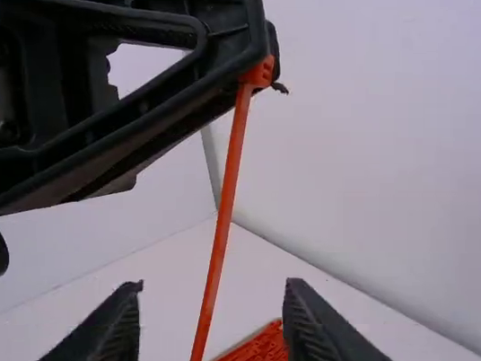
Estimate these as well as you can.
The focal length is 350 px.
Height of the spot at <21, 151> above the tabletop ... 41.3 cm
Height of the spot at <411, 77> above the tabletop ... 35.1 cm
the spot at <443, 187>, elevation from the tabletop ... 21.0 cm
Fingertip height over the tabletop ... 36.5 cm
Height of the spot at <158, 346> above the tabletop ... 0.0 cm
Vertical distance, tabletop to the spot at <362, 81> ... 34.7 cm
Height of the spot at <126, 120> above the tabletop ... 41.6 cm
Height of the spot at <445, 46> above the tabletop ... 38.6 cm
